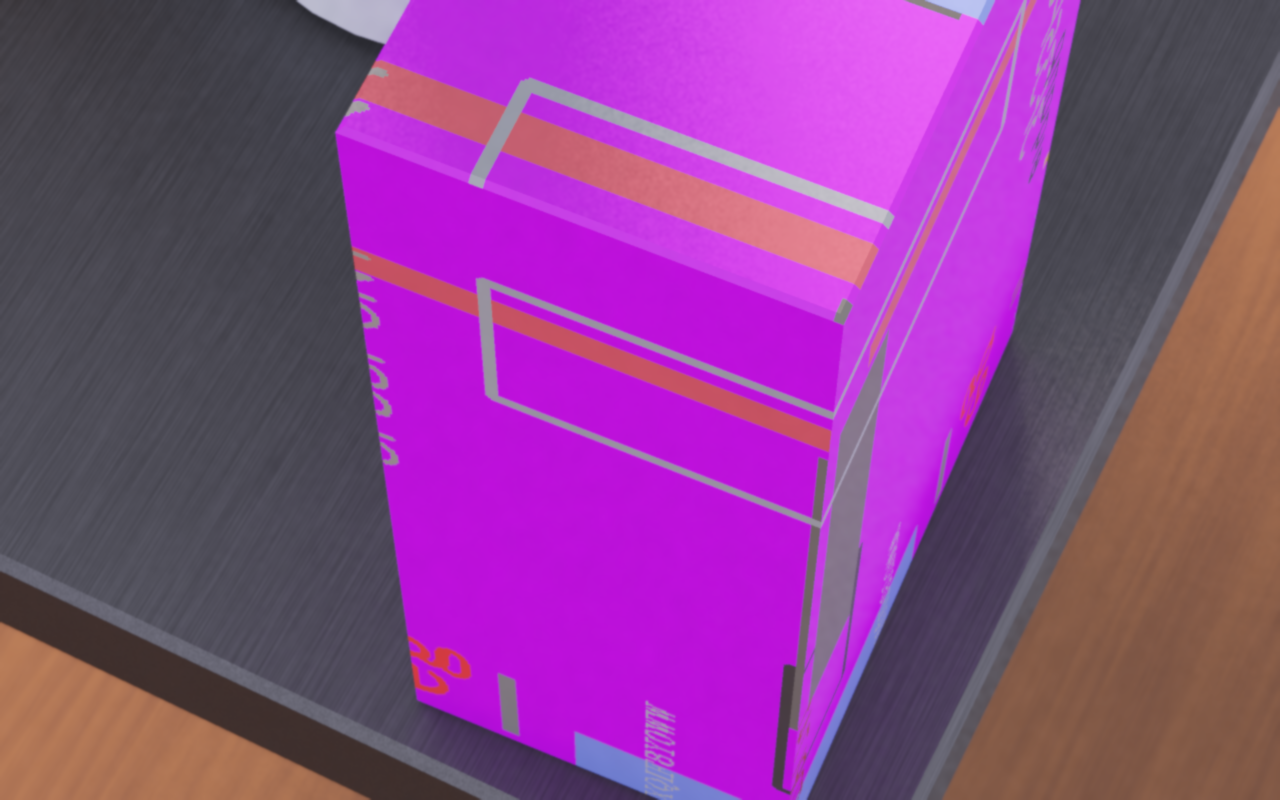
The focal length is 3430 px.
Along the viewing direction, how far away is the spot at pixel (1106, 525), in cm? Digits only.
157.0
Estimate the camera's range to the spot at pixel (536, 710). I need it in cm. Digits only.
53.1
Which is more close to camera, the spot at pixel (794, 498) or the spot at pixel (655, 779)?
spot at pixel (794, 498)
How far into the scene is the spot at pixel (401, 143), counting from the camera, in cm? Digits only.
39.6
From the camera's point of view, is the spot at pixel (46, 650) or the spot at pixel (182, 495) farther away?
spot at pixel (46, 650)
Estimate, in the real 3D scene, the distance from the spot at pixel (182, 495) to the spot at pixel (655, 779). I need it in cm. Digits only.
9.5
